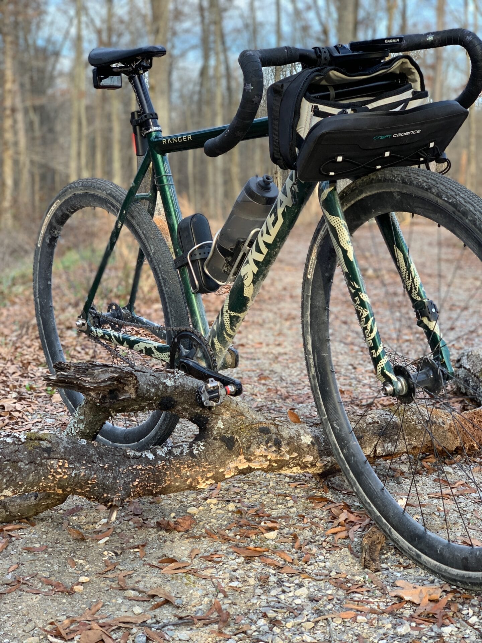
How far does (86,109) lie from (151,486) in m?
33.2

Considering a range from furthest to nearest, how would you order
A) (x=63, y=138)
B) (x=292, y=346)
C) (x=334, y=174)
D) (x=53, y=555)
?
(x=63, y=138) → (x=292, y=346) → (x=53, y=555) → (x=334, y=174)

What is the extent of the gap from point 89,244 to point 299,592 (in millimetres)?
8712

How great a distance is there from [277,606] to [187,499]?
2.50 ft

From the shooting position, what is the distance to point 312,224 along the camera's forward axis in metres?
18.6

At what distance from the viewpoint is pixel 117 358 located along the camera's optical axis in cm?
292

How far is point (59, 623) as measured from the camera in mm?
1690

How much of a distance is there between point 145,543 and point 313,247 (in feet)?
4.00

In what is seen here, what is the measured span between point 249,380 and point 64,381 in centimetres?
211

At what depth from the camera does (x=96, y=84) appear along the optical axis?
2.88m

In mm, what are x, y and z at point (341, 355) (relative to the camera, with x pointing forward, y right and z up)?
(4793, 821, -276)

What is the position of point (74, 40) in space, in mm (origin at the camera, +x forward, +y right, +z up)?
(22781, -6436, 10848)

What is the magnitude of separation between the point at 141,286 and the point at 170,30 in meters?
21.2

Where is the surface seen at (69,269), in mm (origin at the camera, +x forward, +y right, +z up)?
(9117, -2648, 805)

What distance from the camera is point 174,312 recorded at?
8.39 feet

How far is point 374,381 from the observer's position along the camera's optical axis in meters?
4.00

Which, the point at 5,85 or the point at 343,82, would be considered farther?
the point at 5,85

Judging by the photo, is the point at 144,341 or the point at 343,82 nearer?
the point at 343,82

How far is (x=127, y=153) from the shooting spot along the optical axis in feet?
116

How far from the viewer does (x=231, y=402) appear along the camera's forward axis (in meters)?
2.40

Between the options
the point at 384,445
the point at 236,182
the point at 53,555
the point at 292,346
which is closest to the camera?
the point at 53,555

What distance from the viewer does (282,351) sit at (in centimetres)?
507
